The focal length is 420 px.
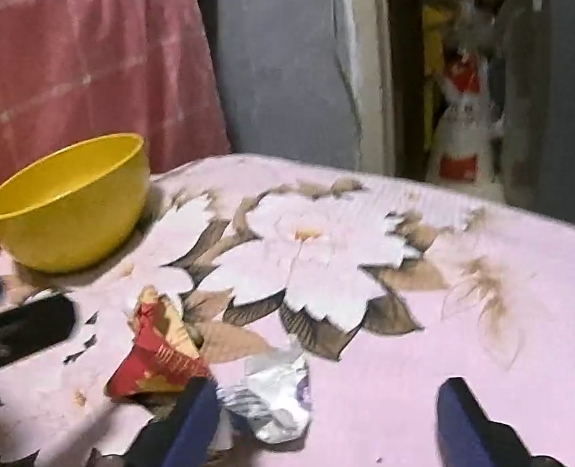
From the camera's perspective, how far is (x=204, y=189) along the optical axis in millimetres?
293

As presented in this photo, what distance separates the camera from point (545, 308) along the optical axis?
154 millimetres

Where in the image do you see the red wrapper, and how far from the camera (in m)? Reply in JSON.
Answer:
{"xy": [158, 360], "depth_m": 0.154}

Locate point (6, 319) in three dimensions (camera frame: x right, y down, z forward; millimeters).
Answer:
(-98, 26, 117)

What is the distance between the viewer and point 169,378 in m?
0.15

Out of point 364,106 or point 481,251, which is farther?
point 364,106

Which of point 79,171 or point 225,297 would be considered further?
point 79,171

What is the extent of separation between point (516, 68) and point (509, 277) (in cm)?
116.7

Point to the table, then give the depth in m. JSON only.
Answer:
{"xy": [495, 339], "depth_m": 0.145}

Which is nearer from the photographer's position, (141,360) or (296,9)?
(141,360)

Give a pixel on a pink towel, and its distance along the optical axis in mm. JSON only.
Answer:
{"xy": [9, 49], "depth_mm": 287}

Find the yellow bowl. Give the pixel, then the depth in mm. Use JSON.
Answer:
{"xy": [70, 204], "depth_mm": 231}

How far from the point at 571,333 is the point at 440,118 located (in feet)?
4.68

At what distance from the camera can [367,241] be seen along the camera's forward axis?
0.680 feet

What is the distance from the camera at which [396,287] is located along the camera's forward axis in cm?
18.1

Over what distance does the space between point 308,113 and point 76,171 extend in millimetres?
404

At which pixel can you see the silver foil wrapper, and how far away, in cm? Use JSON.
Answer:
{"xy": [276, 397], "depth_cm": 14.4}

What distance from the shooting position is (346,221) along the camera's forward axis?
223 mm

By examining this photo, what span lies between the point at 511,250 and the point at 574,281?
3.8 cm

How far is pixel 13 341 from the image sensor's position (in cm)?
11.5

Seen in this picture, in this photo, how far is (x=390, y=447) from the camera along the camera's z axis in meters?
0.12

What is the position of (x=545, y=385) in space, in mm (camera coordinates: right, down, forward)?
(93, 54, 122)
